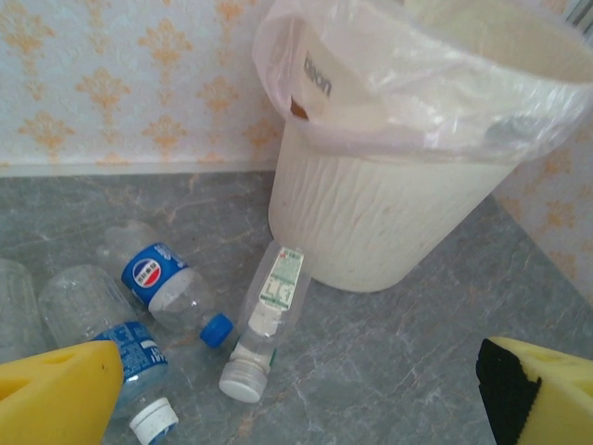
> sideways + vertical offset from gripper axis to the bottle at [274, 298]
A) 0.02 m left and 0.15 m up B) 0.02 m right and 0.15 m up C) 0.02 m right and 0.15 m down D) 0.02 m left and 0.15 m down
D)
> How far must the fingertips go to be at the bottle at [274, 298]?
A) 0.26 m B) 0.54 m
A)
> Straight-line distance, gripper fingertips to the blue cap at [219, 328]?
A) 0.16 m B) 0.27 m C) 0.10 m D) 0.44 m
B)
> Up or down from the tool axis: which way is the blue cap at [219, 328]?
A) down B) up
A)
